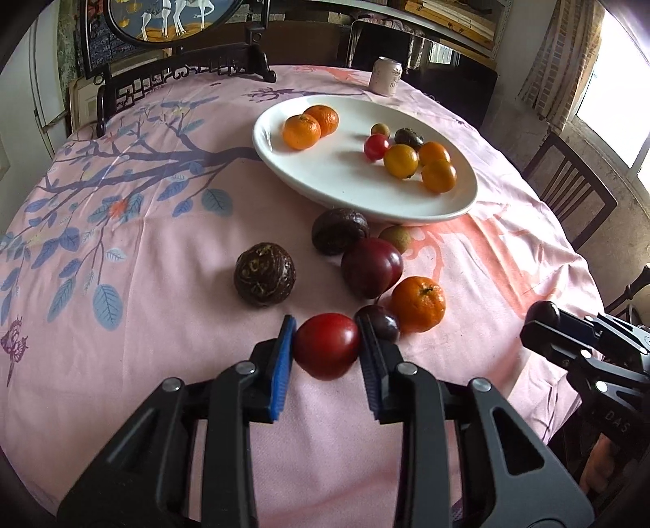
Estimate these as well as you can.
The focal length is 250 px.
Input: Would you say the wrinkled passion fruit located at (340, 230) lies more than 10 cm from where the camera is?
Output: yes
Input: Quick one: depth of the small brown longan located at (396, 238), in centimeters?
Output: That's 17.7 cm.
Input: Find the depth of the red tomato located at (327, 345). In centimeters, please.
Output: It's 10.1 cm away.
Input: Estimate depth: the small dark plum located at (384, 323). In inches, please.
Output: 5.3 in, roughly.
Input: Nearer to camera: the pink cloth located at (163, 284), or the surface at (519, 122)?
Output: The pink cloth located at (163, 284) is nearer.
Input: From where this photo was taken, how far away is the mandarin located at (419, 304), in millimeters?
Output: Approximately 143 mm.
